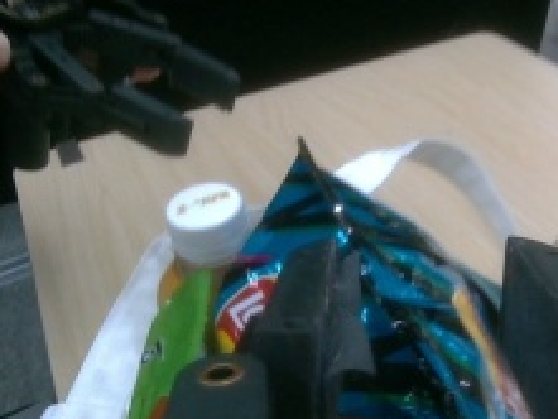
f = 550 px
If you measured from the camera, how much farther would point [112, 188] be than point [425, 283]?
Around 38.1 cm deeper.
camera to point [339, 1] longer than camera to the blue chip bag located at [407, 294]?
yes
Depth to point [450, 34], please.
It's about 154.9 cm away.
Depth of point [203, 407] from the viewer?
6.2 cm.
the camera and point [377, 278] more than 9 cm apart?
yes
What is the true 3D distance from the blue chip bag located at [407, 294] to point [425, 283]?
Roughly 0.9 cm.
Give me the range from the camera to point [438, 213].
That's 44.9 cm.
